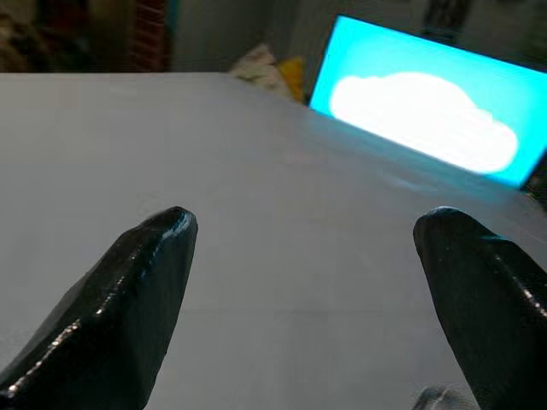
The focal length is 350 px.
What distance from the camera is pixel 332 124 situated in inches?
28.60

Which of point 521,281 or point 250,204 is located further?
point 250,204

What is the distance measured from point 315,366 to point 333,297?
0.184 ft

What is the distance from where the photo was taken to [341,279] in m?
0.234

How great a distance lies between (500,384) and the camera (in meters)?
0.066

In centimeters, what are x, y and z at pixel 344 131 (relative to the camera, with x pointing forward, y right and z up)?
(69.9, 14.4, 14.3)

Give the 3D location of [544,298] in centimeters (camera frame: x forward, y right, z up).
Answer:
(6.0, 4.8, -1.7)

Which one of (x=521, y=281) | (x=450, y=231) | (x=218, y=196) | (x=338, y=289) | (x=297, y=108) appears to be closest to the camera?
(x=521, y=281)

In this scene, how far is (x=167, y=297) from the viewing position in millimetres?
79

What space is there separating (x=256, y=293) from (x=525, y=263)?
0.497 feet

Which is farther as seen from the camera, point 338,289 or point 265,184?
point 265,184

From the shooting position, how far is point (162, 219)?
86 millimetres

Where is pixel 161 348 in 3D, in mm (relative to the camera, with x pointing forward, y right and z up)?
(78, -25, -33)

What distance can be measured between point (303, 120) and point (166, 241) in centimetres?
64.0

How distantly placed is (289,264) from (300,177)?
17.1cm

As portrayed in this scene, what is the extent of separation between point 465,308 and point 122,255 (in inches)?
2.95

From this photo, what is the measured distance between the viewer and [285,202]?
0.321 m

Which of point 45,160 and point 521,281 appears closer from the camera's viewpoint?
point 521,281

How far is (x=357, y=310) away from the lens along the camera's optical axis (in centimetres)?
20.9

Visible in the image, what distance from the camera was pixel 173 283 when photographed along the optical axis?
8.2 cm

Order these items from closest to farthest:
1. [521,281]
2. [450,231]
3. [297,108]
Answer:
[521,281] → [450,231] → [297,108]

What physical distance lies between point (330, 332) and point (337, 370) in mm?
24

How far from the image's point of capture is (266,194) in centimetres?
32.6
